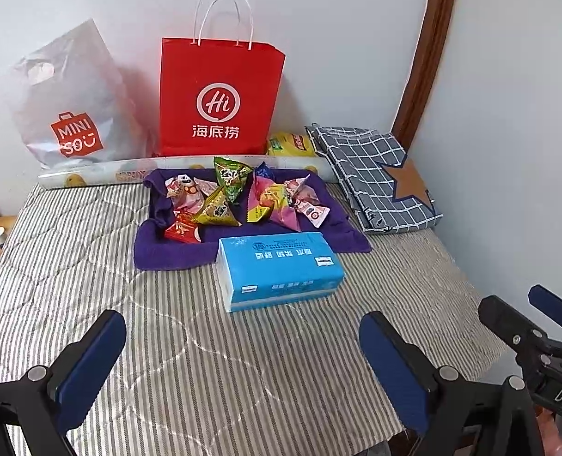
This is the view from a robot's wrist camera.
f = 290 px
At what distance from the camera does the spot at pixel (453,229) appear?
1) 0.690 meters
2) 1.007 meters
Answer: 1
Please identify which of the spot at pixel (244,422) and the spot at pixel (405,74) is nearest the camera.
1) the spot at pixel (244,422)
2) the spot at pixel (405,74)
Answer: 1
What's the length of the vector from the spot at pixel (22,348) to the spot at pixel (302,388)?
1) 0.355 meters
2) 0.038 meters
3) 0.168 meters
4) 0.080 meters
Answer: 1
Is the spot at pixel (294,302) or the spot at pixel (302,388) the nearer one?
1) the spot at pixel (302,388)
2) the spot at pixel (294,302)
Answer: 1
